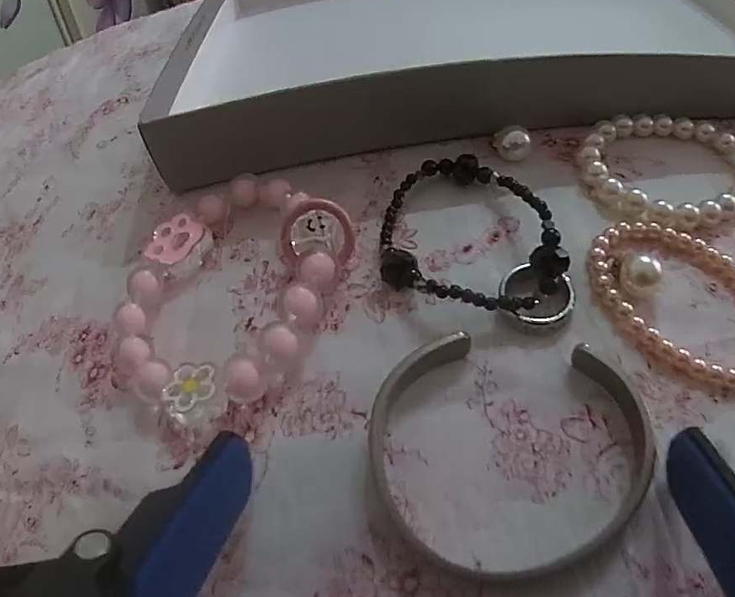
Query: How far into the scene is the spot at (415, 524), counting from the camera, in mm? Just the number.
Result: 110
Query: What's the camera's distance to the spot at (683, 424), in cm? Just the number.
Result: 11.0
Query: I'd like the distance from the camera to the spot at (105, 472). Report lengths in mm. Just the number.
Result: 129
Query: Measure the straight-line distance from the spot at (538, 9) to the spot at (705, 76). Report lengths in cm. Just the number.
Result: 13.1
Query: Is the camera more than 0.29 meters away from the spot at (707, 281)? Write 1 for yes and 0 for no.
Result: 0
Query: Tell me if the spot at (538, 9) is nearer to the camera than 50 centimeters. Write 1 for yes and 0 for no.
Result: 1
